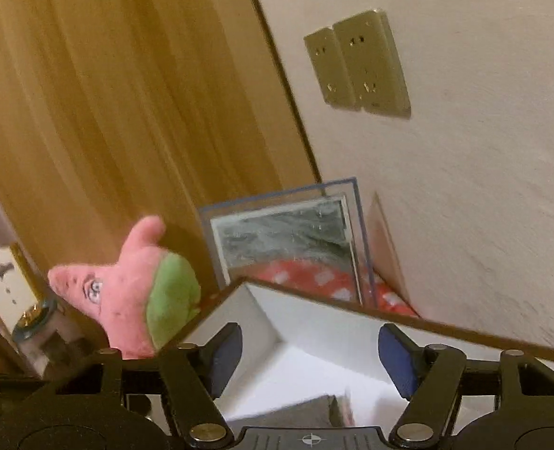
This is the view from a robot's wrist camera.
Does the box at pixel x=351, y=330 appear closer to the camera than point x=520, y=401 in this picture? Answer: No
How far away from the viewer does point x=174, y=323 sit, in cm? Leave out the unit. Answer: 46.1
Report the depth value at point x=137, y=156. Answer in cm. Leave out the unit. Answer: 49.1
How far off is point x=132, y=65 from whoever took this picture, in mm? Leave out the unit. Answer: 442
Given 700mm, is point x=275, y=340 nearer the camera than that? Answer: Yes
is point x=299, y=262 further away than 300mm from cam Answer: Yes
